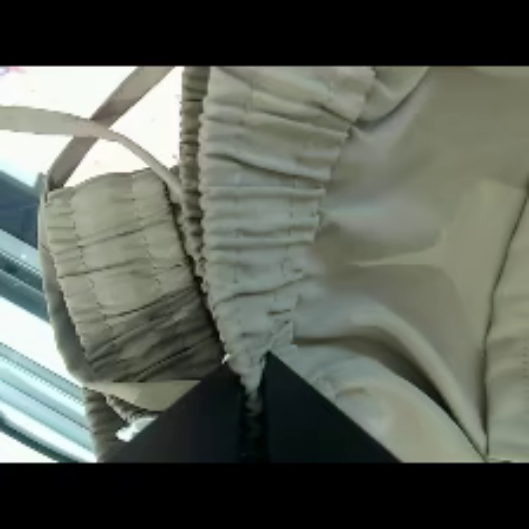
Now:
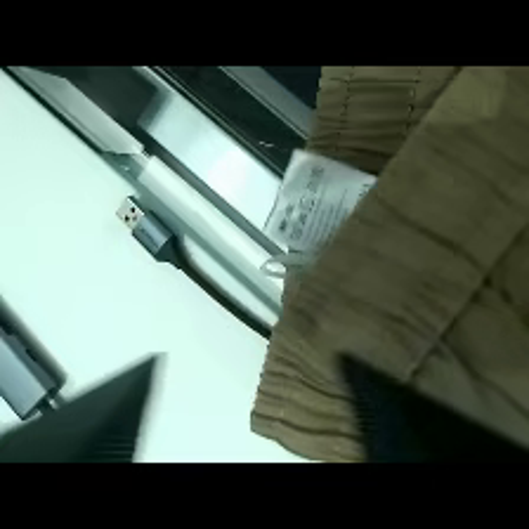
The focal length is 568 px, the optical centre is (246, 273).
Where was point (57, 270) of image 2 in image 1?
out of view
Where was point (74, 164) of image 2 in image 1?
out of view
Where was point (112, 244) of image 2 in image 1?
out of view
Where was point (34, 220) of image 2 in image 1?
out of view
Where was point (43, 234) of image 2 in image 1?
out of view
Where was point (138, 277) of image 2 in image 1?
out of view
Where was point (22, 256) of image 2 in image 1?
out of view
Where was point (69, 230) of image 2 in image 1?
out of view
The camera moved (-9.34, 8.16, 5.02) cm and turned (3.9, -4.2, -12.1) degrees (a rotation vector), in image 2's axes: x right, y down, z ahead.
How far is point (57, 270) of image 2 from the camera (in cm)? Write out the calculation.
Match in image 1: out of view, so can't triangulate
Depth by eye ≈ 32.4 cm
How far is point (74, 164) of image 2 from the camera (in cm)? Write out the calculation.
Match in image 1: out of view, so can't triangulate
Depth by eye ≈ 31.0 cm
